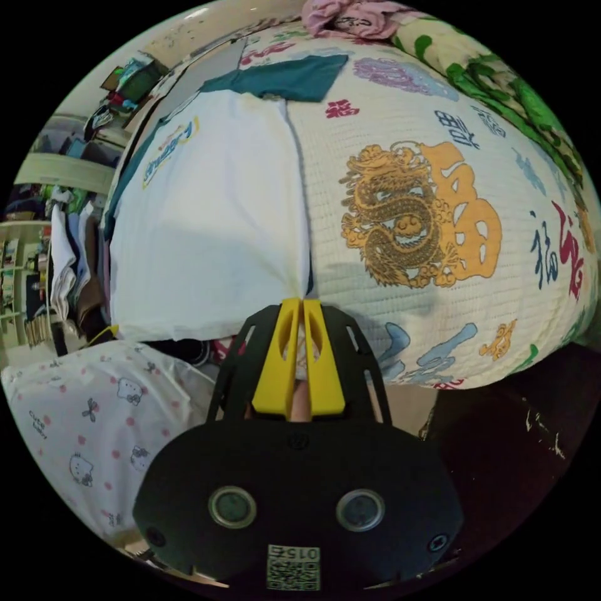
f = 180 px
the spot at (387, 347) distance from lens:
0.236 metres
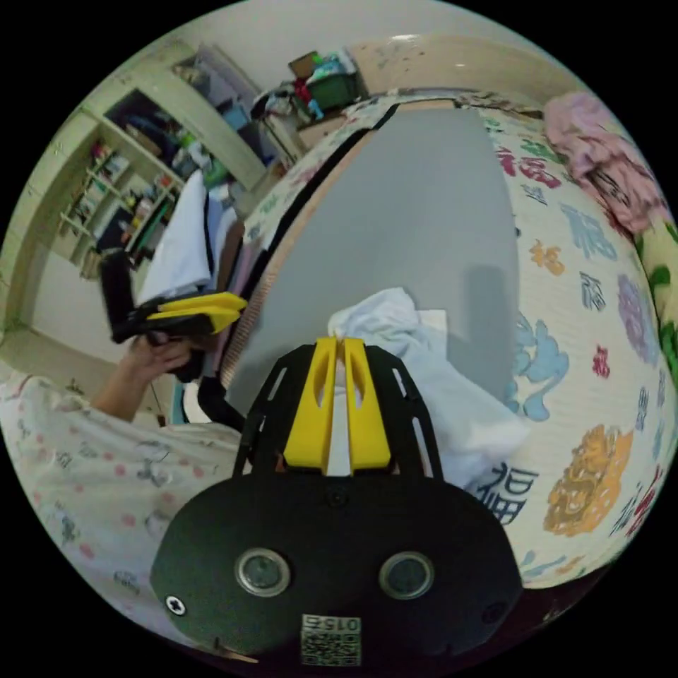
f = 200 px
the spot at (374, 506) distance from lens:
0.042 metres
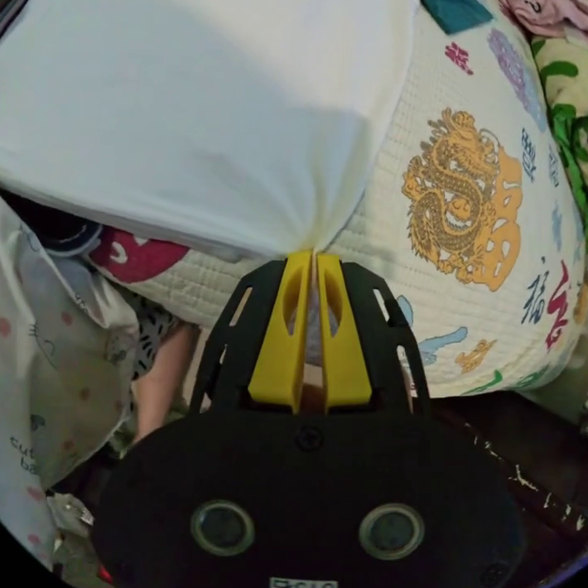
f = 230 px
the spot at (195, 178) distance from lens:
0.168 metres
